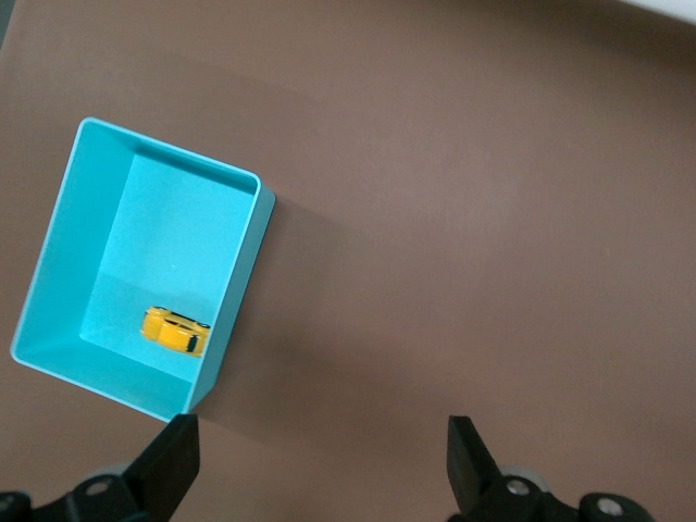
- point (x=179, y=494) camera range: 5.3 inches
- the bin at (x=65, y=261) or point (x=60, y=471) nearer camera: the bin at (x=65, y=261)
